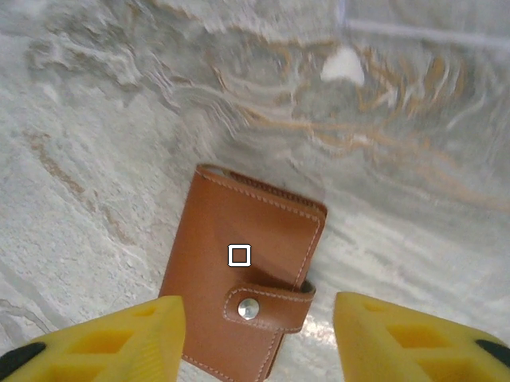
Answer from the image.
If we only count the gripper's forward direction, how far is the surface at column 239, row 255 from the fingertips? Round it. 6 centimeters from the fingertips.
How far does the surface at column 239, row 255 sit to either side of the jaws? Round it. 1 centimeter left to line up with the surface at column 239, row 255.
